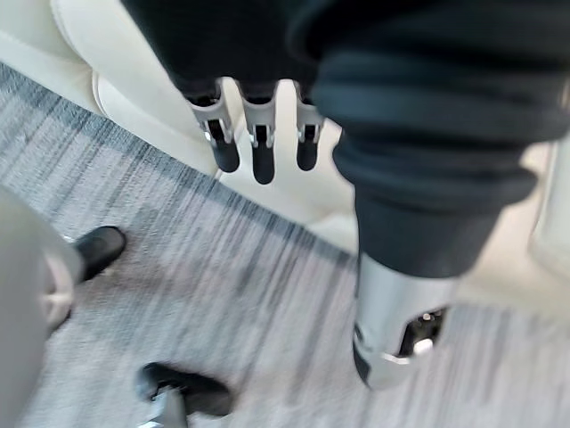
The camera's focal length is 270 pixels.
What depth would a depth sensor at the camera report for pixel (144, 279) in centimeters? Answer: approximately 52.9 cm
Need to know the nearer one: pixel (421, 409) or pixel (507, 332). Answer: pixel (421, 409)
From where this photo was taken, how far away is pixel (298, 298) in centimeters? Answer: approximately 63.6 cm
